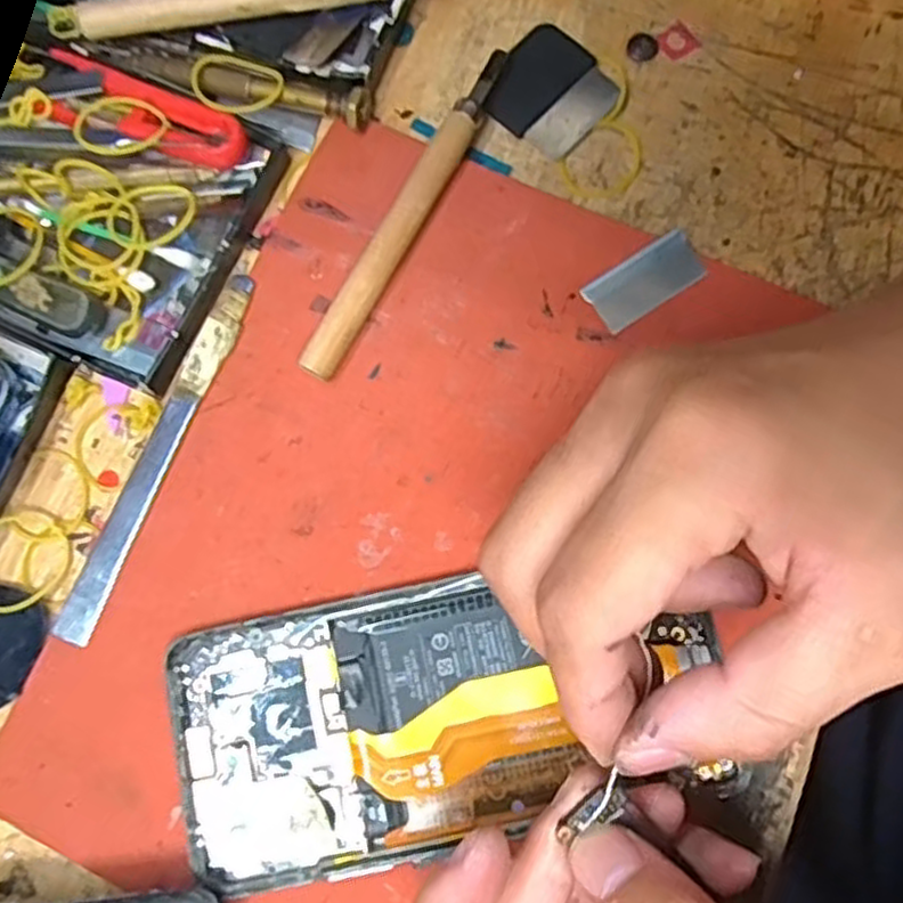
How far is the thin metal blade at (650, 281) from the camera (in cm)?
26.2
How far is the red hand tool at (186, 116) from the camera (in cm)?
26.8
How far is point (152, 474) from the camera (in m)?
0.255
